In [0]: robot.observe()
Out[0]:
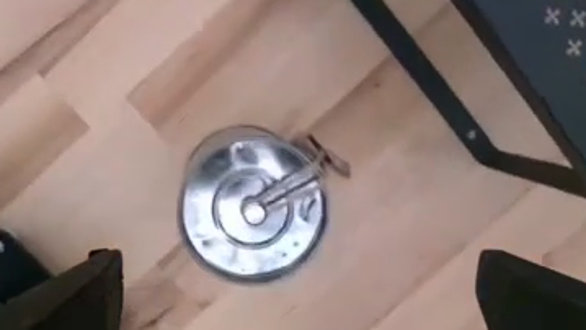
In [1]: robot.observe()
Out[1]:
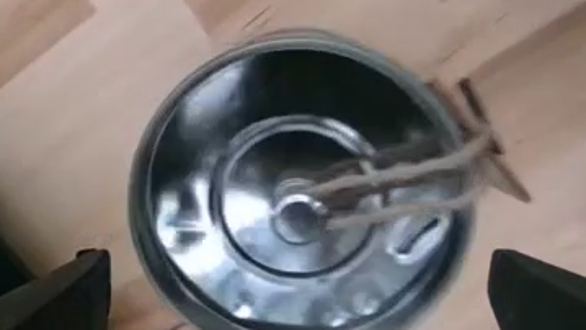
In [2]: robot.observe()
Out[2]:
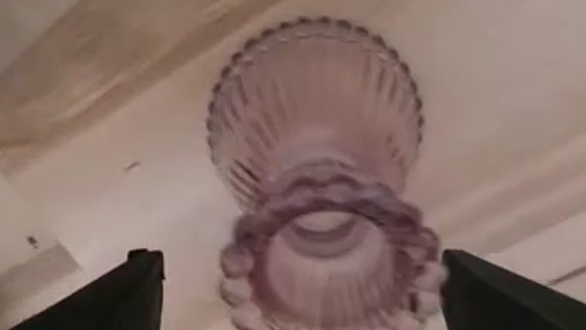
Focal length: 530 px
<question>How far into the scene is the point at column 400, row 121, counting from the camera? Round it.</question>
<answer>About 17 cm</answer>
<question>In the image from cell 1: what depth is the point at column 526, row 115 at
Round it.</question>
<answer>About 20 cm</answer>
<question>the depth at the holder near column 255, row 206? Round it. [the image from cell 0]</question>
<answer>About 26 cm</answer>
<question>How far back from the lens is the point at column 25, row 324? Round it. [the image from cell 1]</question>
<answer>About 7 cm</answer>
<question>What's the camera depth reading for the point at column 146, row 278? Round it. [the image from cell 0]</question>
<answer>About 35 cm</answer>
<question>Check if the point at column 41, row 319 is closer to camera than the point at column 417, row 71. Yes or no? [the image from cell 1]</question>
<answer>Yes</answer>
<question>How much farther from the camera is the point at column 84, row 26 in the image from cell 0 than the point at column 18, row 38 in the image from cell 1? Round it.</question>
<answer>13 cm</answer>
